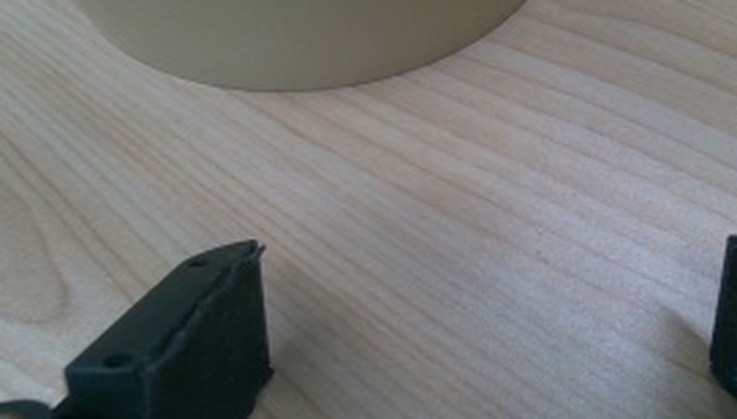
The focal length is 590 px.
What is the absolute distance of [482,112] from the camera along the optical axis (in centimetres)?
12.8

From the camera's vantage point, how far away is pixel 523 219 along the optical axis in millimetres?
114

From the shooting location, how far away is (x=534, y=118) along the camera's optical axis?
4.95 inches

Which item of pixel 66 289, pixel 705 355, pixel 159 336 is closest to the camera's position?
pixel 159 336

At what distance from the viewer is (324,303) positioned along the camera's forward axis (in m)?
0.109

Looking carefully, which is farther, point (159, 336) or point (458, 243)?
point (458, 243)

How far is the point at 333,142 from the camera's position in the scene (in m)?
0.128

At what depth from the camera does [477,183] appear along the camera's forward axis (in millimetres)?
119

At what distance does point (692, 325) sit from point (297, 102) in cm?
9.3

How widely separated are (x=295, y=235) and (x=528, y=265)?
0.045 metres

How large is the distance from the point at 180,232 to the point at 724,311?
0.097 metres

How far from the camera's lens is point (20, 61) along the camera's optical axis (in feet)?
0.491

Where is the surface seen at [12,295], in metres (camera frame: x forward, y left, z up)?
(0.117, 0.065, -0.016)

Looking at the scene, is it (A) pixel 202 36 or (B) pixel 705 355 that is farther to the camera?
(A) pixel 202 36

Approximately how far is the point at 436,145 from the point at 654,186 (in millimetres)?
45

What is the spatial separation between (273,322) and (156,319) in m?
0.042

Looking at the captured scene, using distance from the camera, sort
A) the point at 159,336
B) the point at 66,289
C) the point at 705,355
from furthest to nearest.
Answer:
the point at 66,289 → the point at 705,355 → the point at 159,336

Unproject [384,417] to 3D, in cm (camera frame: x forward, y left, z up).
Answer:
(9.7, -0.3, -3.5)

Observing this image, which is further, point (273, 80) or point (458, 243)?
point (273, 80)

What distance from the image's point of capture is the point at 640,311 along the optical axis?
0.101m

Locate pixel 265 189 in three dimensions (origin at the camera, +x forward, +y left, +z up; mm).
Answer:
(124, 20, 4)

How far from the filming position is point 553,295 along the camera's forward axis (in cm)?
10.5
